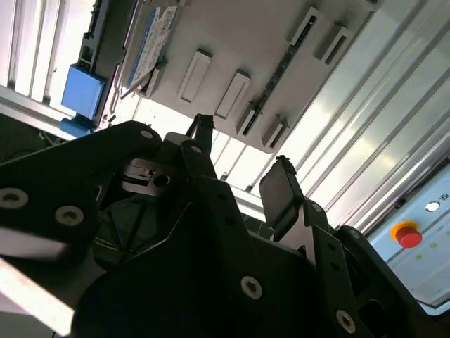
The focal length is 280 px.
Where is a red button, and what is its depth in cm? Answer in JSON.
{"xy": [408, 236], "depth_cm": 35.2}
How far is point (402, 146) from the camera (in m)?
0.345
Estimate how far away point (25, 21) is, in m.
0.280
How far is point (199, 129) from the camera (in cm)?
13.3
